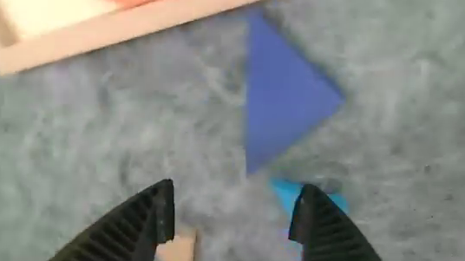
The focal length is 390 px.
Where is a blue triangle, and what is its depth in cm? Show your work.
Location: (284, 97)
Endpoints: (247, 90), (340, 93)
Apparent size = √((340 - 247)² + (93 - 90)²) = 93 px
True size ≈ 3.4 cm
Distance = focal length · true size / apparent size = 390 · 3.4 / 93 = 14.3 cm
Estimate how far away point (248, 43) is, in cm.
14.5
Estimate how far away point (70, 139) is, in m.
0.18
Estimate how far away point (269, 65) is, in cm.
14.6
